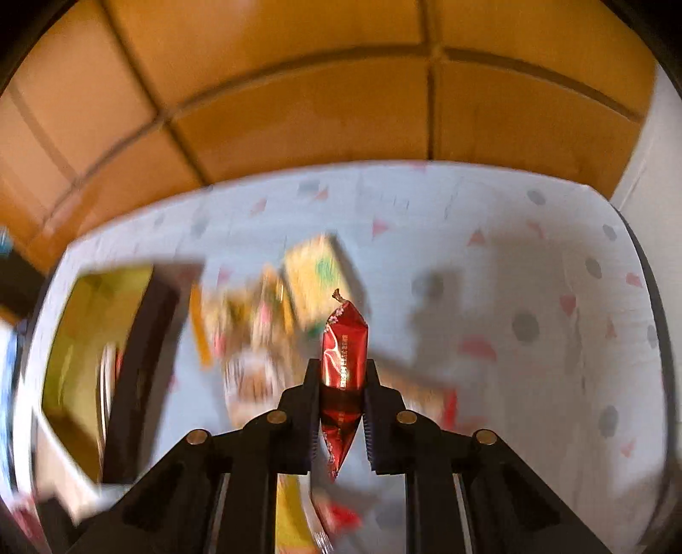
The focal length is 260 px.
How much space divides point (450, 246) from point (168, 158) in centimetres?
46.5

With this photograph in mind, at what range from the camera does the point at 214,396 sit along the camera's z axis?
22.3cm

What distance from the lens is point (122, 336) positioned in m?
0.277

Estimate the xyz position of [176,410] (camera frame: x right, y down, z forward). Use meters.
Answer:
(-0.172, 0.121, 0.222)

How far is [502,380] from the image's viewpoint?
7.14 inches

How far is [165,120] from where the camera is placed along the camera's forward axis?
0.900 ft

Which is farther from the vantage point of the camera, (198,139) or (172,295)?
(198,139)

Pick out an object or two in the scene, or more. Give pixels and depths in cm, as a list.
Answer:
- red packet (343, 362): 9.3 cm

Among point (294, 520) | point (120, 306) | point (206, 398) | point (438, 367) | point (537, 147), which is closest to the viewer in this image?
point (294, 520)

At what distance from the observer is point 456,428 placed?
0.173 meters

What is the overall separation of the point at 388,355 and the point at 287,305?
100 mm

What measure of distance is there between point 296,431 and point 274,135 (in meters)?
0.372

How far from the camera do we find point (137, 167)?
34.9cm

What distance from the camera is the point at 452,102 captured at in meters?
0.236

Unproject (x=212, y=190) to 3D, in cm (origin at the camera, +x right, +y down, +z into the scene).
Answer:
(-21.9, -18.3, 39.1)

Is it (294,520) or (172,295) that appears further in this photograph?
(172,295)

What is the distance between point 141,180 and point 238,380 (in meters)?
0.472

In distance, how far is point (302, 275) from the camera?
0.809 feet
